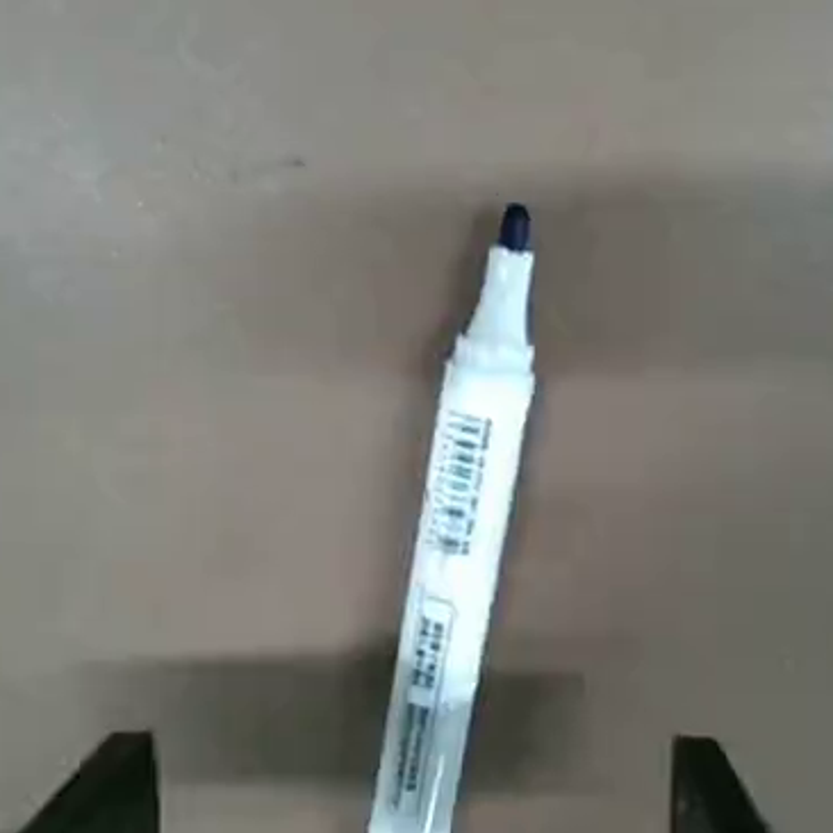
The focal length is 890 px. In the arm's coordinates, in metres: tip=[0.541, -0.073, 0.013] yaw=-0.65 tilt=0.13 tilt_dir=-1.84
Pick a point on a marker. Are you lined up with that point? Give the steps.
Marker: pixel (485, 403)
Spot straight below the gripper: (419, 738)
Gap right in the image ≈ 0.012 m
Gap up in the image ≈ 0.060 m
Image right, in the arm's axes = (cos(yaw), sin(yaw)) = (cos(-0.65), sin(-0.65)) = (0.796, -0.605)
Image up, in the arm's axes = (-sin(yaw), cos(yaw)) = (0.605, 0.796)
Move = gap right × image right + gap up × image up = 0.012 × (0.796, -0.605) + 0.060 × (0.605, 0.796) = (0.046, 0.041) m
Target = tip + move = (0.541, -0.073) + (0.046, 0.041) = (0.587, -0.032) m
Length of the move = √(0.046² + 0.041²) = 0.062 m
Lined up (within 0.02 m)? 0.062 ≥ 0.02, so no
